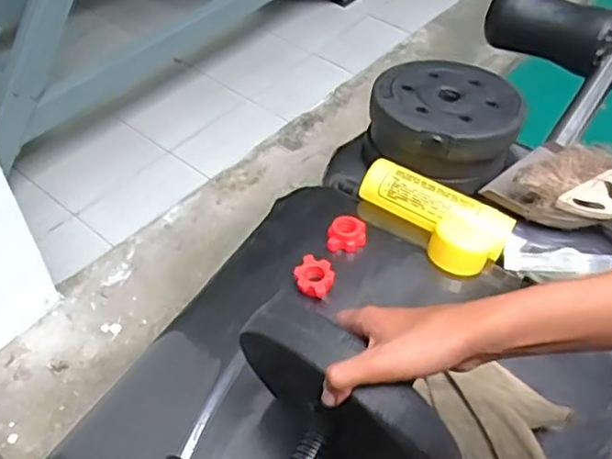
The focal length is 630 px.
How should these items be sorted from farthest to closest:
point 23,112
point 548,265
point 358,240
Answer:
point 23,112 → point 358,240 → point 548,265

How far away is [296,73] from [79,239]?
3.389ft

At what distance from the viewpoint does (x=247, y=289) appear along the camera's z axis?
0.715 m

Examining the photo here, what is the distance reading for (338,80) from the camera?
2.383 metres

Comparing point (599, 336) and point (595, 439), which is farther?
point (595, 439)

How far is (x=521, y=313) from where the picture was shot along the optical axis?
38.7cm

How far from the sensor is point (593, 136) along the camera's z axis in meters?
1.838

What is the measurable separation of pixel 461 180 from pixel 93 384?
2.771ft

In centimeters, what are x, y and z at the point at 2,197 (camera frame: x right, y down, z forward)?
(-54.1, -5.6, 109.1)

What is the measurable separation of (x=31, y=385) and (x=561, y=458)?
3.252 feet

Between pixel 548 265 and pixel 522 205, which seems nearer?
pixel 548 265

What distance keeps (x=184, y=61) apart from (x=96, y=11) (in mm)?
420

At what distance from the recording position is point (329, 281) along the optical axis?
657mm

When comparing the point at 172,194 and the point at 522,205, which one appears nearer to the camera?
the point at 522,205

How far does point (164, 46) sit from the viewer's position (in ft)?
7.407

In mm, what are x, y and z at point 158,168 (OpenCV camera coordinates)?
(-484, -200, 2035)

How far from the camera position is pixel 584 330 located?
38.7 cm

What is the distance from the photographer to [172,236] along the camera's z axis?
4.874 feet

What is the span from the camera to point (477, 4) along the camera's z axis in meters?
2.229

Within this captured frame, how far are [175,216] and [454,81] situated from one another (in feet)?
2.894

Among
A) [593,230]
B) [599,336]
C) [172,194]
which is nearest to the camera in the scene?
[599,336]

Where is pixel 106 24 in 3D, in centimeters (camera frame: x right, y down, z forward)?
(-78.6, -81.0, 244.1)

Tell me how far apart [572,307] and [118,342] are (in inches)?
42.41
